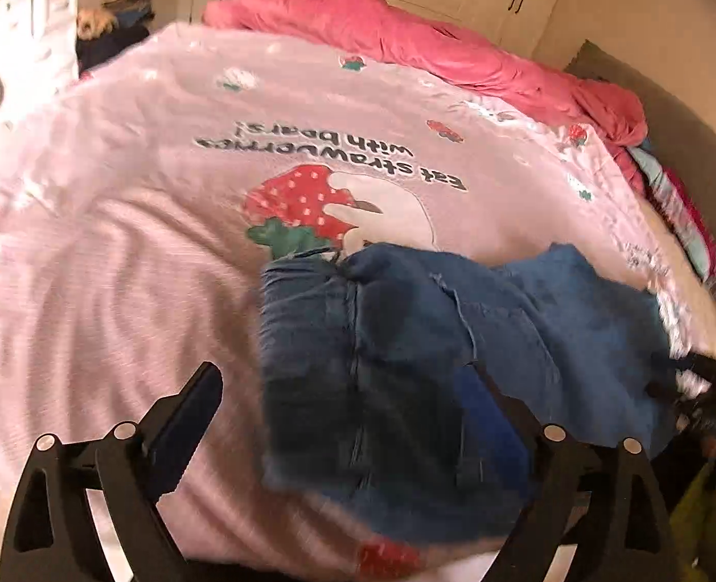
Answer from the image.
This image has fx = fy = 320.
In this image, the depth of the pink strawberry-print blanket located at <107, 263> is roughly 5.8 in.
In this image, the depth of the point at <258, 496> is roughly 4.5 in.
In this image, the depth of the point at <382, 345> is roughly 5.5 in.
